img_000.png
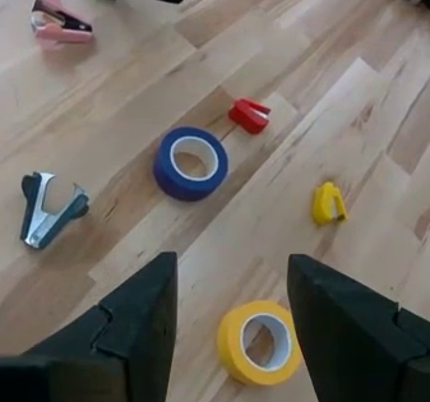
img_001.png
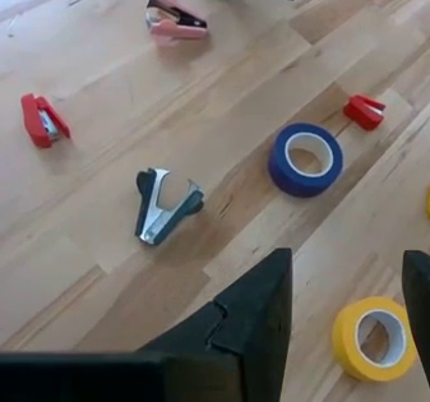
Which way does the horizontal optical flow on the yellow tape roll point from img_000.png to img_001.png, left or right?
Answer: Right.
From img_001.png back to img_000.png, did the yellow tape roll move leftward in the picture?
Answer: Yes.
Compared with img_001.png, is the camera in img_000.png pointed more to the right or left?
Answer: Right.
